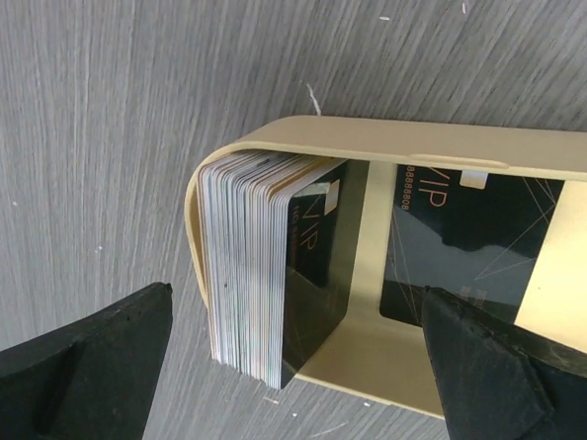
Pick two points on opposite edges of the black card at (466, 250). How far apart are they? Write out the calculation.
True size ≈ 5.3 cm
Edges: (389, 240), (535, 259)
Apparent size = √((535 − 389)² + (259 − 240)²) = 147 px
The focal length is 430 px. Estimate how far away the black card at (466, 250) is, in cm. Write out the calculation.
Distance from the camera = focal length × true size / apparent size = 430 × 5.3 / 147 = 15.5 cm
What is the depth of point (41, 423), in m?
0.075
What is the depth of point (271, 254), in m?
0.131
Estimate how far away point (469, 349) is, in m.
0.106
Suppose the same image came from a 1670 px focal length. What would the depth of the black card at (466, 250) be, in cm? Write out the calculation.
Distance from the camera = focal length × true size / apparent size = 1670 × 5.3 / 147 = 60.2 cm
